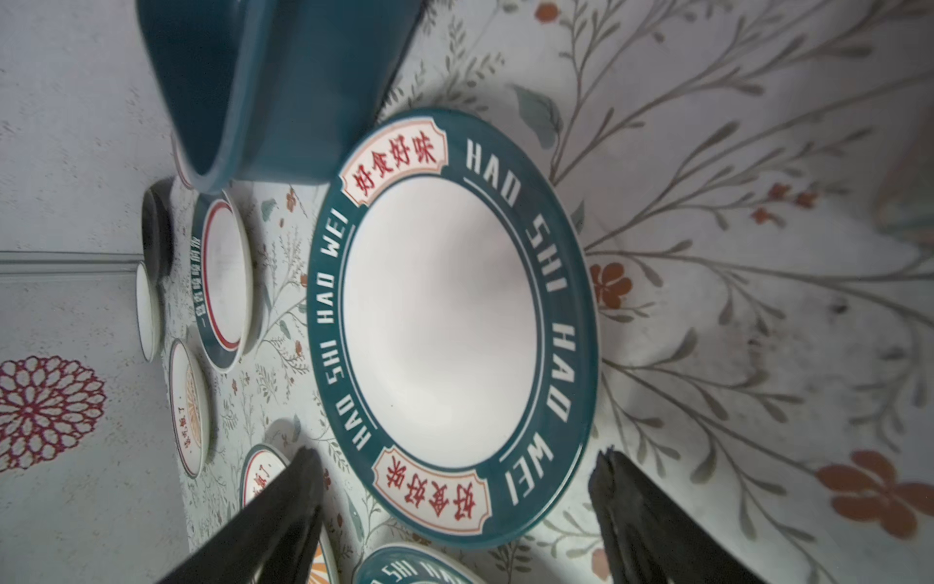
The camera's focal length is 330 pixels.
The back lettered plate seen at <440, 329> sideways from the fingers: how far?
Approximately 1.0 cm to the left.
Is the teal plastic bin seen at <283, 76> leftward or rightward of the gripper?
Hmm, left.
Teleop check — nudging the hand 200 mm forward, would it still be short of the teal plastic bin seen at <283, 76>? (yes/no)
No
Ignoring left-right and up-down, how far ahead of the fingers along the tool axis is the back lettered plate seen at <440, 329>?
Close to 7.6 cm.
